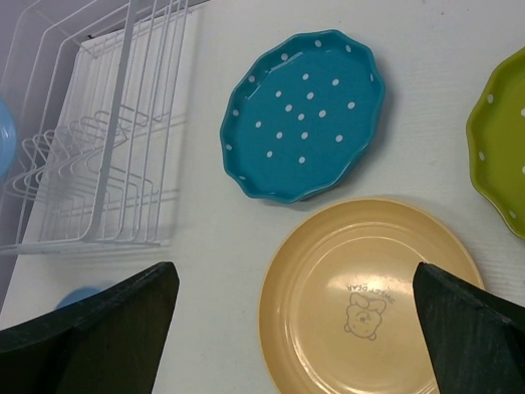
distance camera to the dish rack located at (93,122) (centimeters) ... 65
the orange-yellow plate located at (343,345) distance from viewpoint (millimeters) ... 345
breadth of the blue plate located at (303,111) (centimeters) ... 19
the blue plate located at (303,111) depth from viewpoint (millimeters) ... 427
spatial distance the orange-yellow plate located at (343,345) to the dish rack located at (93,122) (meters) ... 0.56
